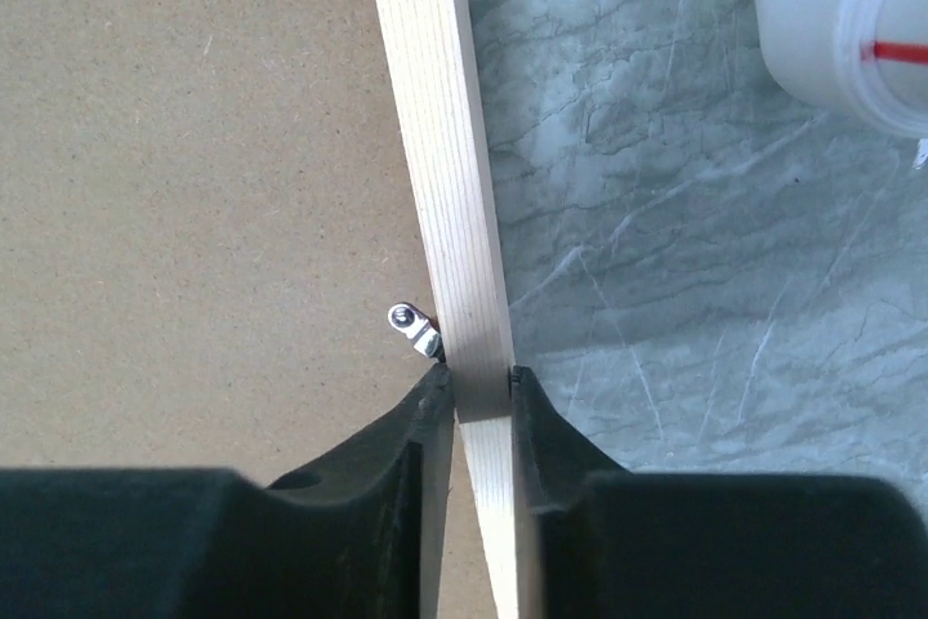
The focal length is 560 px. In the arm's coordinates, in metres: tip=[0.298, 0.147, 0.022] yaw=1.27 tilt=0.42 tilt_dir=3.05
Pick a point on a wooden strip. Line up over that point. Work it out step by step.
Wooden strip: pixel (435, 39)
Spot straight below the gripper: (488, 349)
Gap right in the image ≈ -0.007 m
Gap up in the image ≈ 0.081 m
Image right, in the arm's axes = (cos(yaw), sin(yaw)) = (cos(1.27), sin(1.27)) = (0.296, 0.955)
Image up, in the arm's axes = (-sin(yaw), cos(yaw)) = (-0.955, 0.296)
Move = gap right · image right + gap up · image up = -0.007 · (0.296, 0.955) + 0.081 · (-0.955, 0.296) = (-0.079, 0.017) m
Target = tip + move = (0.298, 0.147) + (-0.079, 0.017) = (0.219, 0.164) m
Distance to move = √((-0.079)² + 0.017²) = 0.081 m
Lined up before moving (within 0.02 m)? 0.081 ≥ 0.02, so no
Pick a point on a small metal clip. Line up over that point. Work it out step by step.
Small metal clip: pixel (411, 323)
Spot straight below the gripper: (488, 349)
Gap right in the image ≈ -0.020 m
Gap up in the image ≈ 0.013 m
Image right, in the arm's axes = (cos(yaw), sin(yaw)) = (cos(1.27), sin(1.27)) = (0.296, 0.955)
Image up, in the arm's axes = (-sin(yaw), cos(yaw)) = (-0.955, 0.296)
Move = gap right · image right + gap up · image up = -0.020 · (0.296, 0.955) + 0.013 · (-0.955, 0.296) = (-0.018, -0.015) m
Target = tip + move = (0.298, 0.147) + (-0.018, -0.015) = (0.280, 0.132) m
Distance to move = √((-0.018)² + (-0.015)²) = 0.023 m
Lined up before moving (within 0.02 m)? 0.023 ≥ 0.02, so no
